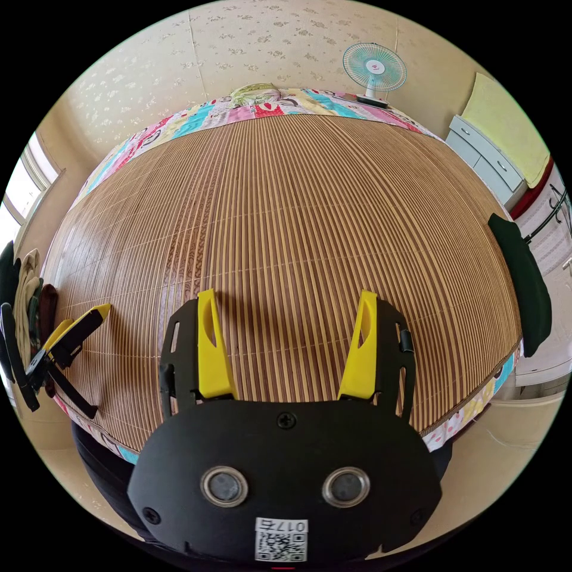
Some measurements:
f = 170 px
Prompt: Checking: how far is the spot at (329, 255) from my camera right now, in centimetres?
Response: Around 16.6 cm.

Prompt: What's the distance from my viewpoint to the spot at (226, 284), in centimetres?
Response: Estimated at 15.9 cm.

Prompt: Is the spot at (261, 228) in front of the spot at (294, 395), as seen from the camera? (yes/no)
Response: no

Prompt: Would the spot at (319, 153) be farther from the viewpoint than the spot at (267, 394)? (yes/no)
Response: yes

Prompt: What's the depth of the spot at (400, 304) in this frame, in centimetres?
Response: Somewhere near 14.6 cm.

